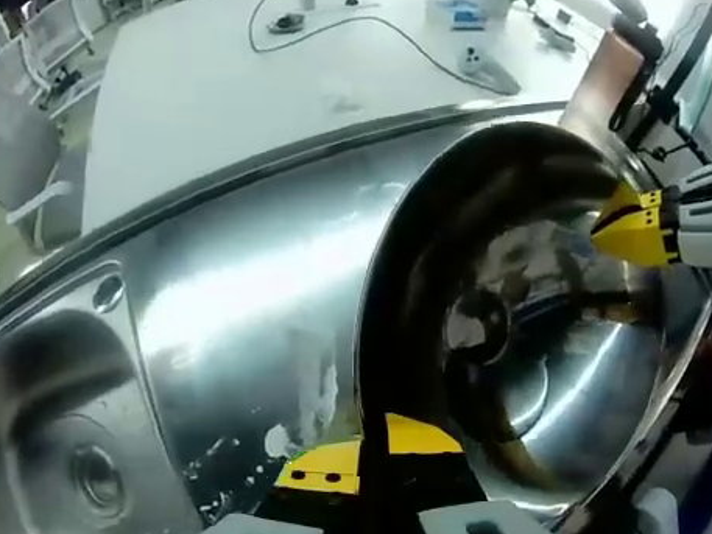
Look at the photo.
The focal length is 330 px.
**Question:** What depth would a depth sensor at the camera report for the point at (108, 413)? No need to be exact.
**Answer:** Close to 19 centimeters.

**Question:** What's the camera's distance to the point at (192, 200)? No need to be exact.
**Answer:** Estimated at 28 centimeters.

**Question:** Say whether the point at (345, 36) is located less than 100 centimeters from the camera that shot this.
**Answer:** Yes

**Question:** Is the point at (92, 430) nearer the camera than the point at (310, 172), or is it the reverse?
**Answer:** Going with the point at (92, 430).

